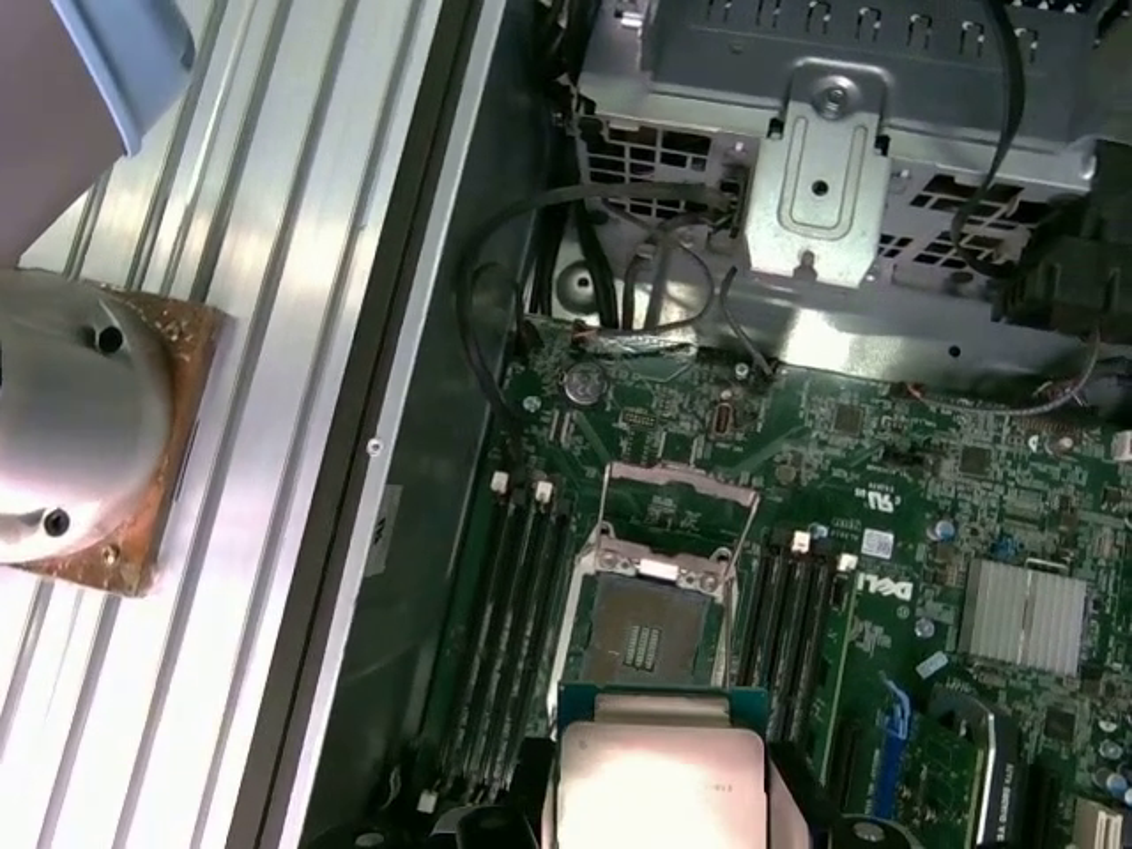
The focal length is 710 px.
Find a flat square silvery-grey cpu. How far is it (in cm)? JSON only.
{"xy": [657, 770], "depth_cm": 14.6}
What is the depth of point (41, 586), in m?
0.373
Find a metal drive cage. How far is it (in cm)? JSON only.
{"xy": [833, 108], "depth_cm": 26.3}
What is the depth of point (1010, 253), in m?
0.311
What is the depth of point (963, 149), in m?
0.258
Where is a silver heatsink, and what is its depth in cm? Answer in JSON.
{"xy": [1023, 619], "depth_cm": 29.6}
